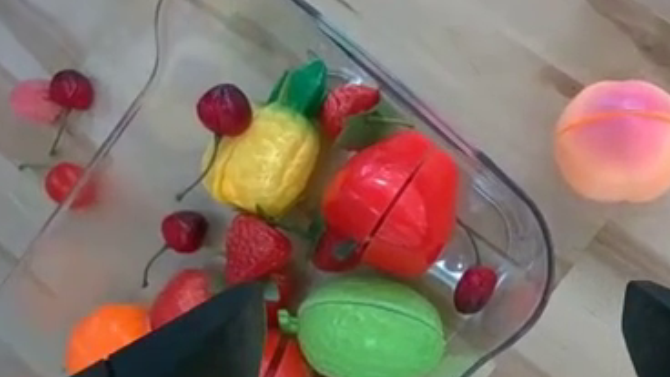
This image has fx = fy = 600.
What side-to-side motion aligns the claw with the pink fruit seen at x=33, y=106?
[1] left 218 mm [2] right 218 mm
[1]
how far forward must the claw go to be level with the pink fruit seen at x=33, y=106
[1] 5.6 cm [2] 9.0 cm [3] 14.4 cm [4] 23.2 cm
[4]
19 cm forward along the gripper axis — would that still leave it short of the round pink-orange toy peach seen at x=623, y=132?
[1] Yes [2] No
[2]
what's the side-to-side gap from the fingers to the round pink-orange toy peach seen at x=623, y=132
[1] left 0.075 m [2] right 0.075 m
[2]
